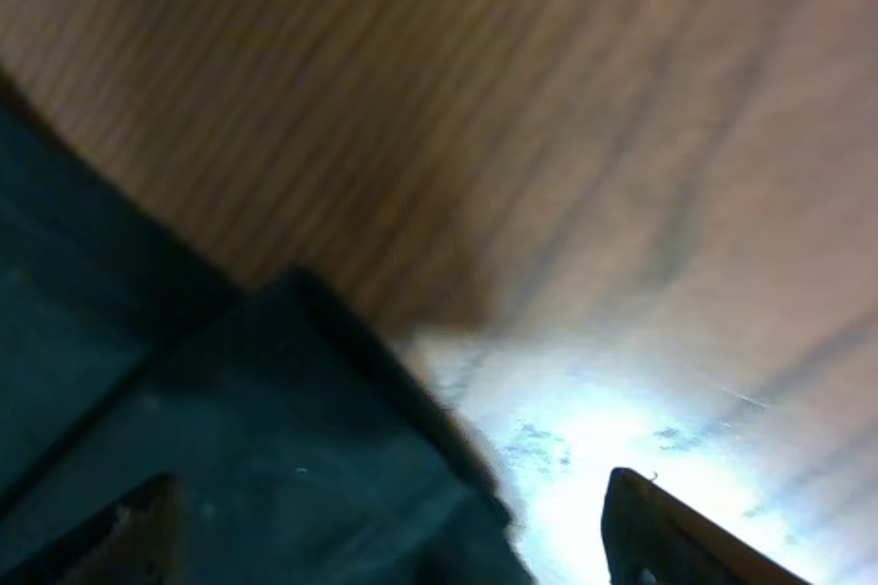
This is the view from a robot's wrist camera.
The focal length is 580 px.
Q1. How far to the left or right of where the gripper is pointing is the dark fabric at (25,312)? Use a full sentence.
A1. To be in line with the dark fabric at (25,312), the fingertips should slide 8.8 cm to the left.

Q2. Depth reading at the dark fabric at (25,312)? Use a full sentence.
A2. The dark fabric at (25,312) is at a depth of 13.9 cm.

